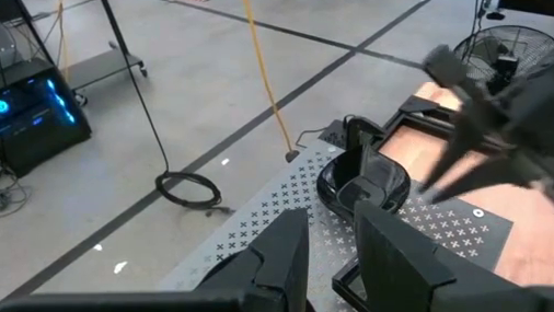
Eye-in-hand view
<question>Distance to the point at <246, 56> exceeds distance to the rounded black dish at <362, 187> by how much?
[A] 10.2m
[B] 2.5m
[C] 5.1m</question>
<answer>B</answer>
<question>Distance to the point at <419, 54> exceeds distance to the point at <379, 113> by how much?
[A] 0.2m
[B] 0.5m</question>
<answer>B</answer>
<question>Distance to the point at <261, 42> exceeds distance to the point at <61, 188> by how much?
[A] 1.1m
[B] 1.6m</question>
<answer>A</answer>
